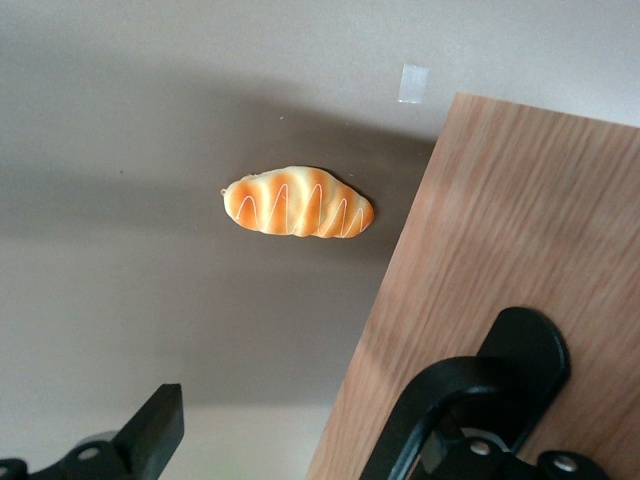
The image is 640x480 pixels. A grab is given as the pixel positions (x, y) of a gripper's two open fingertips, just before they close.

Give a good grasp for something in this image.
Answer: [[294, 237], [311, 153]]

